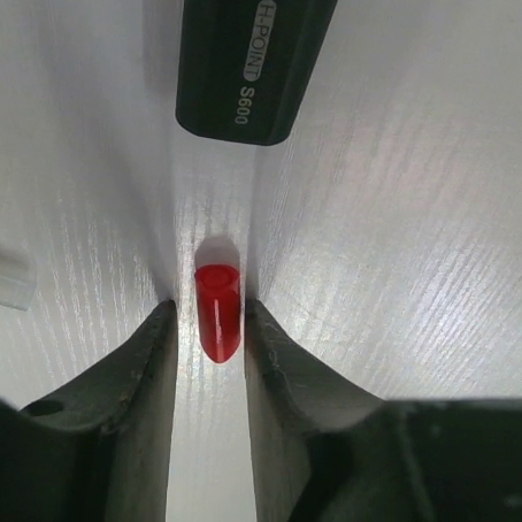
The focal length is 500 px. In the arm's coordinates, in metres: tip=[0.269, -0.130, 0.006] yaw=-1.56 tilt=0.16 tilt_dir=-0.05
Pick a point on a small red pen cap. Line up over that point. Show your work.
Small red pen cap: at (217, 277)
Spot straight below the gripper: (210, 306)
Gap right in the picture ≈ 0.002 m
Gap up in the picture ≈ 0.017 m
Picture right, in the arm's axes = (cos(yaw), sin(yaw)) = (cos(-1.56), sin(-1.56)) = (0.011, -1.000)
Picture up, in the arm's axes = (-sin(yaw), cos(yaw)) = (1.000, 0.011)
Move = gap right × picture right + gap up × picture up = 0.002 × (0.011, -1.000) + 0.017 × (1.000, 0.011) = (0.017, -0.002) m
Goal = tip + move = (0.269, -0.130) + (0.017, -0.002) = (0.286, -0.132) m
Distance to move = √(0.017² + (-0.002)²) = 0.017 m
Lined up before the move (within 0.02 m)? 0.017 < 0.02, so yes
